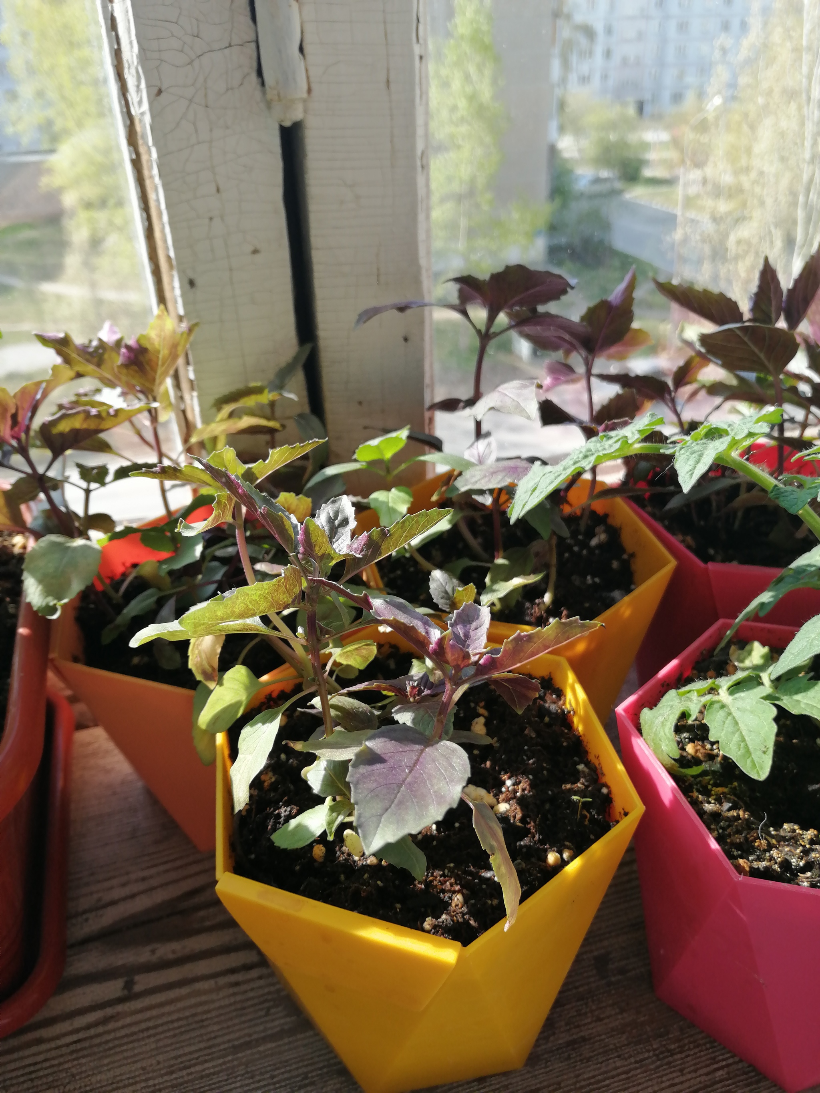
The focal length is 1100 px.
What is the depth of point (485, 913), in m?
0.31
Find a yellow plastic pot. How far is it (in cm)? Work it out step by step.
Position in the image: (618, 621)
Edge pixels: (371, 510), (646, 630)
Span in the image = sqrt((646 - 371)**2 + (630 - 510)**2) = 300 px
Real span ~ 11.2 cm
Depth = focal length * real span / span in the image = 1100 * 11.2 / 300 = 41.1 cm
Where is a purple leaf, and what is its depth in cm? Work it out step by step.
Position in the image: (497, 856)
Edge pixels: (465, 795), (514, 920)
Span in the image = sqrt((514 - 465)**2 + (920 - 795)**2) = 134 px
Real span ~ 3.4 cm
Depth = focal length * real span / span in the image = 1100 * 3.4 / 134 = 27.9 cm
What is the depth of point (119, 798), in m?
0.45
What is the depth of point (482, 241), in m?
0.50
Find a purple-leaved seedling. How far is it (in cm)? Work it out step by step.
Position in the image: (351, 728)
Edge pixels: (157, 469), (518, 899)
Span in the image = sqrt((518 - 157)**2 + (899 - 469)**2) = 561 px
Real span ~ 14.9 cm
Depth = focal length * real span / span in the image = 1100 * 14.9 / 561 = 29.2 cm
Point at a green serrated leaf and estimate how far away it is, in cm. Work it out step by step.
Position in the image: (582, 464)
Edge pixels: (507, 514), (660, 418)
Span in the image = sqrt((660 - 507)**2 + (514 - 418)**2) = 181 px
Real span ~ 5.2 cm
Depth = focal length * real span / span in the image = 1100 * 5.2 / 181 = 31.6 cm
